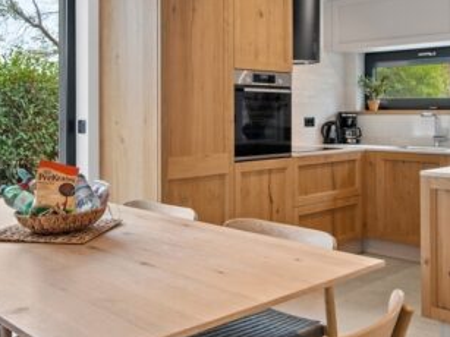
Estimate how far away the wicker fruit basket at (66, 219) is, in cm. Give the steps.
Opposite edges: (15, 220), (106, 210)
Actual size ≈ 29.0 cm
Apparent size = √((106 − 15)² + (220 − 210)²) = 92 px
Focal length ≈ 600 px
Depth = focal length × actual size ÷ apparent size = 600 × 29.0 ÷ 92 = 189.1 cm
